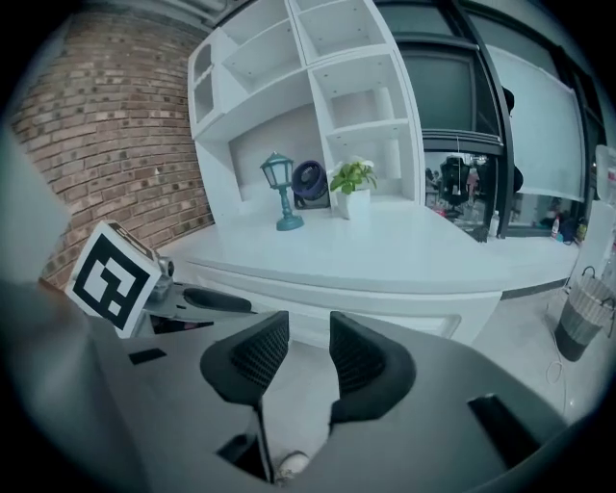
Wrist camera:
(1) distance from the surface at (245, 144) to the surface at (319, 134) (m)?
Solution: 0.500 m
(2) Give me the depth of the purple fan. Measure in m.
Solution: 0.556 m
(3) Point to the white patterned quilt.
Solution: I don't see any white patterned quilt in this image.
